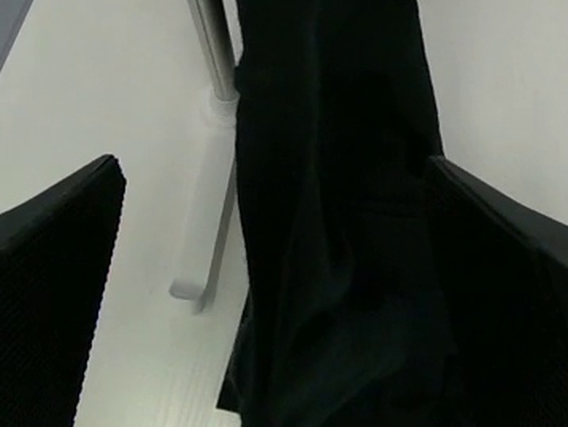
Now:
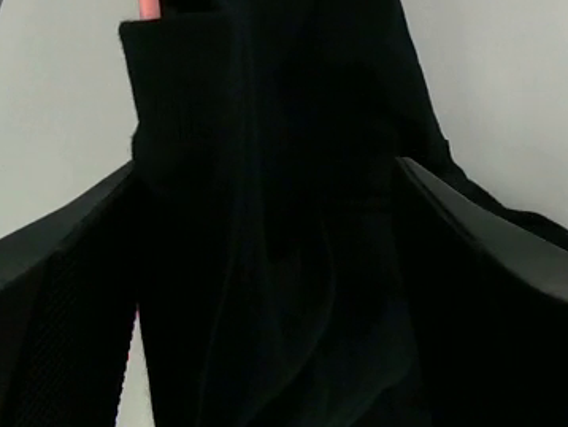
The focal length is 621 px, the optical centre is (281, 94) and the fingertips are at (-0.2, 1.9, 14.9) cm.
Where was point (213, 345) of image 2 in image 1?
[294, 234]
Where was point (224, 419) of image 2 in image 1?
[293, 302]
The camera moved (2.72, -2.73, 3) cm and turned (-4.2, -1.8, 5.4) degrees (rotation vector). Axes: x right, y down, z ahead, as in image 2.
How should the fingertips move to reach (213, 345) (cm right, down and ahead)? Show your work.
In image 1: (294, 234)
Lens distortion: small
With the camera's turn undone = (294, 234) rotated by (4.2, 1.8, -5.4) degrees = (324, 184)
Parallax in y = 184 - 345 = -161 px
Pixels from centre = 184 - 94 = 90 px
Depth = (focal length * move down - pixels from centre * move ahead) / parallax = (621 * (-2.73) - 90 * 3) / (-161) = (-1695.33 - 270) / (-161) = -1965.33 / (-161) = 12.2 cm
Right of the camera = (x - centre x) * depth / focal length = (213 - 281) * 12.2 / 621 = -1.3 cm
Down from the camera = (y - centre y) * depth / focal length = (345 - 94) * 12.2 / 621 = 4.9 cm
Offset = (right, down, depth) - fingertips = (-1.3, 4.9, 12.2) - (-0.2, 1.9, 14.9) = (-1.1, 3.0, -2.7) cm
Is that point where the fingertips would close? maybe
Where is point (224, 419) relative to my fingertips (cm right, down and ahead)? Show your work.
In image 1: (293, 302)
Lens distortion: small
With the camera's turn undone = (293, 302) rotated by (4.2, 1.8, -5.4) degrees = (329, 250)
Parallax in y = 250 - 419 = -169 px
Pixels from centre = 250 - 94 = 156 px
Depth = (focal length * move down - pixels from centre * move ahead) / parallax = (621 * (-2.73) - 156 * 3) / (-169) = (-1695.33 - 468) / (-169) = -2163.33 / (-169) = 12.8 cm
Right of the camera = (x - centre x) * depth / focal length = (224 - 281) * 12.8 / 621 = -1.2 cm
Down from the camera = (y - centre y) * depth / focal length = (419 - 94) * 12.8 / 621 = 6.7 cm
Offset = (right, down, depth) - fingertips = (-1.2, 6.7, 12.8) - (-0.2, 1.9, 14.9) = (-1.0, 4.8, -2.1) cm
Is that point where the fingertips would close? no
